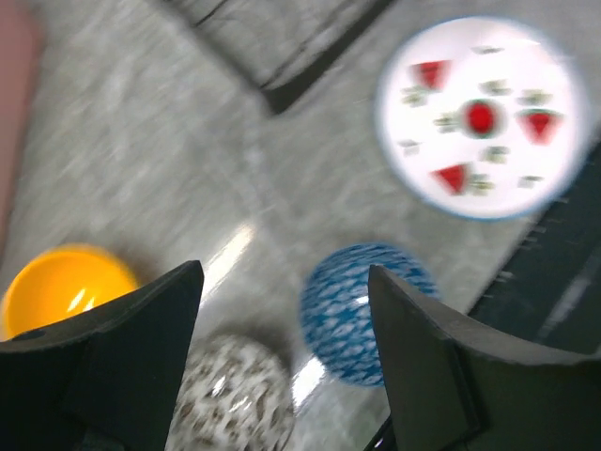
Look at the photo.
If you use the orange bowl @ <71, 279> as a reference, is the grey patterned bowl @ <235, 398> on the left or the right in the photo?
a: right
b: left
a
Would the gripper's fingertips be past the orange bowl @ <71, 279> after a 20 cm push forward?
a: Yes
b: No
a
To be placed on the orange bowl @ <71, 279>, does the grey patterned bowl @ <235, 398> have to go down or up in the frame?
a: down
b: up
b
